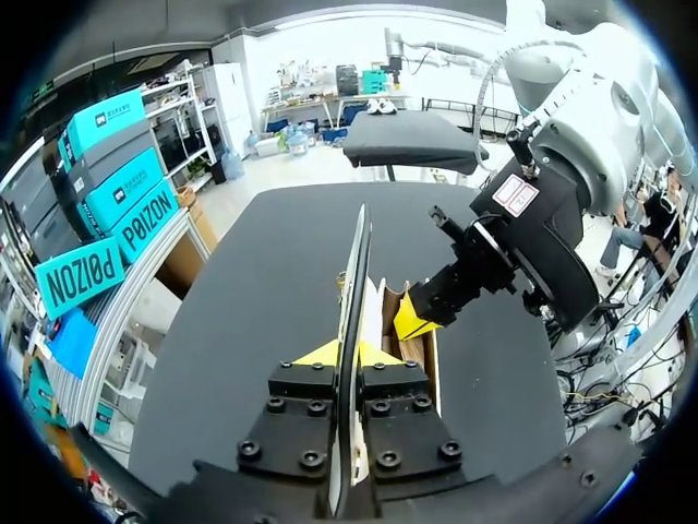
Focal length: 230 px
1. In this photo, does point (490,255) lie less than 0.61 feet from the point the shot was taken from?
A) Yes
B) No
A)
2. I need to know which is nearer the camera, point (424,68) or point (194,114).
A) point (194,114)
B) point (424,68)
A)
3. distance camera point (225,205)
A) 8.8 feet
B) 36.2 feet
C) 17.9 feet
A)
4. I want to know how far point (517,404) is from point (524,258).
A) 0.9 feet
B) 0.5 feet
A)
